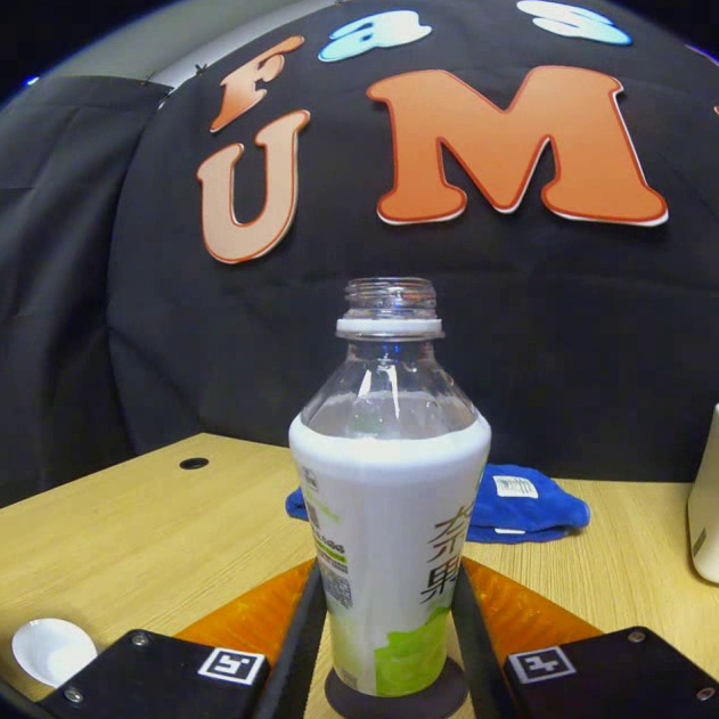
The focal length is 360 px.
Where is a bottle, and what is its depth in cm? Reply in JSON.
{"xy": [389, 430], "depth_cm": 8.3}
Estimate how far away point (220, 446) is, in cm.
63.0
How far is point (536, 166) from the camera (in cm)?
30.4
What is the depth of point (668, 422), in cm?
36.6
